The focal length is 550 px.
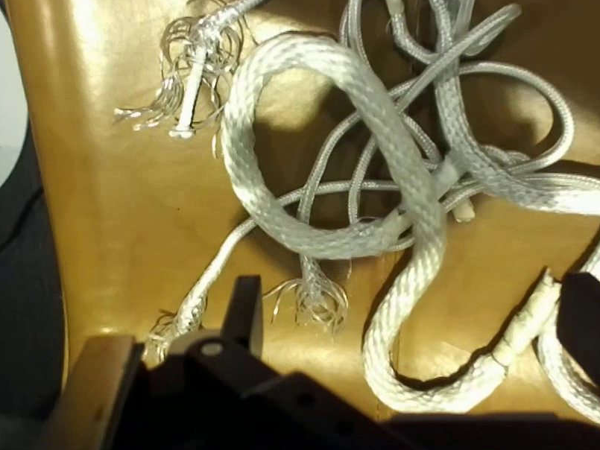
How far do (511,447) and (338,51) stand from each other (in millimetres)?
221

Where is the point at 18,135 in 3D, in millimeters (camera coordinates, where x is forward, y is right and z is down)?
(1087, -549, -174)

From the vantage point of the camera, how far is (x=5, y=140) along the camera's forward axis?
3.592ft

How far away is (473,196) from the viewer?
11.99 inches

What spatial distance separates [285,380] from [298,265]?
235mm

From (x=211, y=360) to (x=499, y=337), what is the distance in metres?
0.26

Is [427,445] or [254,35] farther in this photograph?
[254,35]

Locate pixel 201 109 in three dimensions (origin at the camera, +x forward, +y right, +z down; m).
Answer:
(0.305, -0.054, -0.064)

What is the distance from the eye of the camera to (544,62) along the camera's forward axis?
27.6cm

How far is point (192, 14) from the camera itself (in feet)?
0.95

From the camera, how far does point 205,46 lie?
0.961 ft

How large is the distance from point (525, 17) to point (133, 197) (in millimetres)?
234

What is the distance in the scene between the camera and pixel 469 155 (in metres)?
0.28

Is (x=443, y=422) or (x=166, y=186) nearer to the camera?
(x=443, y=422)

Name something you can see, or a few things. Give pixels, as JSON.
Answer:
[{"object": "ropes", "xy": [427, 244]}]

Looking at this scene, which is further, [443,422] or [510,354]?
[510,354]

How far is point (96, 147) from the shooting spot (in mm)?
317

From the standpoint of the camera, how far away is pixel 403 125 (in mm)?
272
